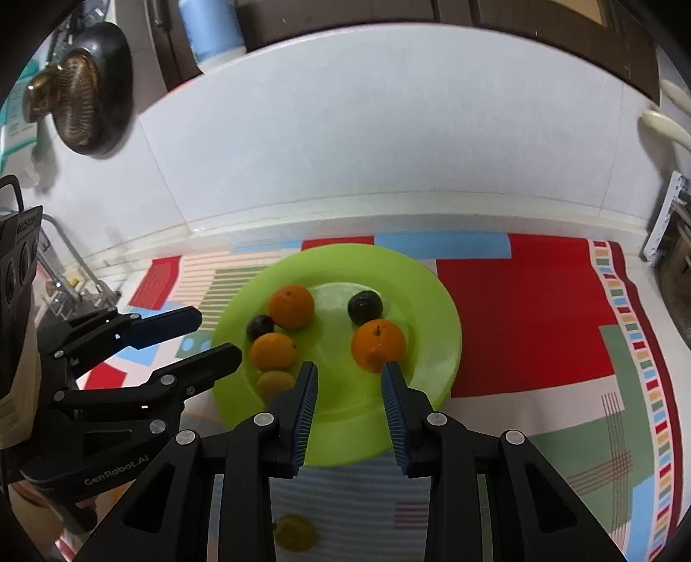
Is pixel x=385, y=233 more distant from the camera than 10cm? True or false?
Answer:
True
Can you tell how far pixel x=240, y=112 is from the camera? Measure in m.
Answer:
Around 0.21m.
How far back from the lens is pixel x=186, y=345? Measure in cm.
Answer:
25cm, roughly.
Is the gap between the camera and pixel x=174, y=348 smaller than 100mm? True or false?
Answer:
False
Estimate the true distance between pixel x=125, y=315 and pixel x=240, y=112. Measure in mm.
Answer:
Close to 226mm.
